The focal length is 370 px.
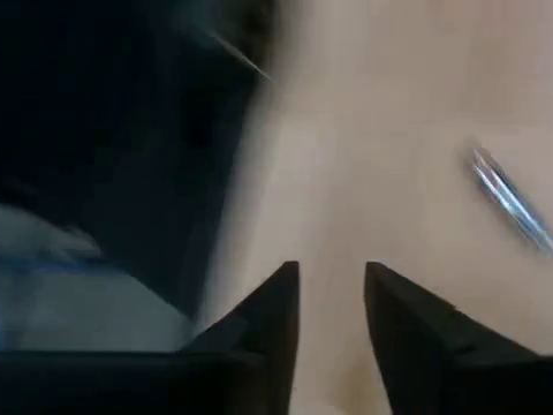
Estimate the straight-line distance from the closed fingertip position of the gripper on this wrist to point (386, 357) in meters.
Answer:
0.03

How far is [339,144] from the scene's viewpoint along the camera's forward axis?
0.581 ft

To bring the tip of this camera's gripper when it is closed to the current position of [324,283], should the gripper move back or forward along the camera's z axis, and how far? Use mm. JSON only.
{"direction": "forward", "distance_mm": 60}

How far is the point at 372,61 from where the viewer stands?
0.18m

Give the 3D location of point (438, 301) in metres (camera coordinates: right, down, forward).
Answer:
(0.035, 0.020, 0.077)

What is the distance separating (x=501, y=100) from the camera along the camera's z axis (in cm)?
14.5

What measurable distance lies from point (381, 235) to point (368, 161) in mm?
35

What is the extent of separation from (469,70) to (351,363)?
0.13 m

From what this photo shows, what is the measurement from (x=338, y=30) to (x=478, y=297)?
0.471 feet

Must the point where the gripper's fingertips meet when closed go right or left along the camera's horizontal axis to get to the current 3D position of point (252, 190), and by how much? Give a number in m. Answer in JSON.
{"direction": "left", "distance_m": 0.030}

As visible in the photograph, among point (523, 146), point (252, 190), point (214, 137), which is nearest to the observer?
point (523, 146)

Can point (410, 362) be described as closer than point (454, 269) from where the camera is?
Yes

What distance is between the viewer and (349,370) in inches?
6.09

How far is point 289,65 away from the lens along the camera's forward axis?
20.1 cm

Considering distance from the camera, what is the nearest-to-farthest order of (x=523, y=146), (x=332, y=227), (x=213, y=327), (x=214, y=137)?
(x=213, y=327) → (x=523, y=146) → (x=332, y=227) → (x=214, y=137)

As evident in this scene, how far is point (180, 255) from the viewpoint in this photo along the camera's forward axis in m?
0.21

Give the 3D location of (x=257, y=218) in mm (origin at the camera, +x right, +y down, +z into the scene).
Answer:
(-9, 6, 192)

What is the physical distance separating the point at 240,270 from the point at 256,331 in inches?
5.02

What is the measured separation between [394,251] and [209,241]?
0.10m

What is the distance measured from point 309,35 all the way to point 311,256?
11.8cm

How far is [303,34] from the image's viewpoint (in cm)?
20.0

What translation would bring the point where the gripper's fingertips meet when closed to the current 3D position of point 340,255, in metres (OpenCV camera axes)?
(0.011, 0.002, 0.059)

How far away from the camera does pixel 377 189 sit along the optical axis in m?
0.16

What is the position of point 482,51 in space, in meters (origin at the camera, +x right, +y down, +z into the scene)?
(0.087, -0.066, 0.152)

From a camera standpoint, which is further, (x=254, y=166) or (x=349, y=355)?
(x=254, y=166)

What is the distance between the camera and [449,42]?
0.525 feet

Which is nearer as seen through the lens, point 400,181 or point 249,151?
point 400,181
